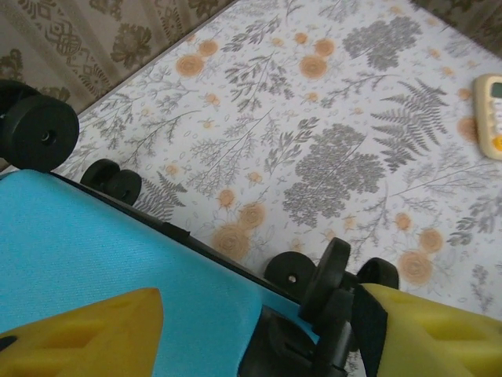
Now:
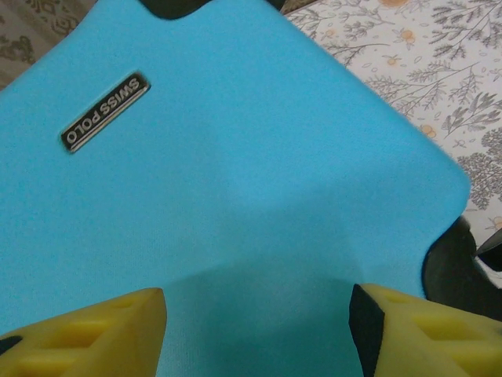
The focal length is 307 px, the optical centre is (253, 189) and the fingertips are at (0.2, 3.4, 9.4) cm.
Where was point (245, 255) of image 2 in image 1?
out of view
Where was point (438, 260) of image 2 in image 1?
[250, 368]
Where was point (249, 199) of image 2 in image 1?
out of view
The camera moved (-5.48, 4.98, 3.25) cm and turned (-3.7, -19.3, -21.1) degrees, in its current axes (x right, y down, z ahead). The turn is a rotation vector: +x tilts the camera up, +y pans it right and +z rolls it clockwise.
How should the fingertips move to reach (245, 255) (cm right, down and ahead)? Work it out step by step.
Match in image 1: out of view, so can't triangulate
Depth ≈ 12.2 cm
Right of the camera = (x - centre x) × depth / focal length = (245 - 253) × 12.2 / 307 = -0.3 cm
Down from the camera = (y - centre y) × depth / focal length = (255 - 189) × 12.2 / 307 = 2.6 cm
From the fingertips = (right, down, depth) - fingertips = (-0.3, 2.6, 12.2) - (0.2, 3.4, 9.4) = (-0.5, -0.8, 2.8) cm
If I closed now, would that point be between the fingertips? no
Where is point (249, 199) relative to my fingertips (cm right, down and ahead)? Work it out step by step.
Match in image 1: out of view, so can't triangulate
Depth ≈ 12.7 cm
Right of the camera = (x - centre x) × depth / focal length = (249 - 253) × 12.7 / 307 = -0.2 cm
Down from the camera = (y - centre y) × depth / focal length = (199 - 189) × 12.7 / 307 = 0.4 cm
From the fingertips = (right, down, depth) - fingertips = (-0.2, 0.4, 12.7) - (0.2, 3.4, 9.4) = (-0.4, -3.0, 3.3) cm
If I closed now, would that point be between the fingertips? no
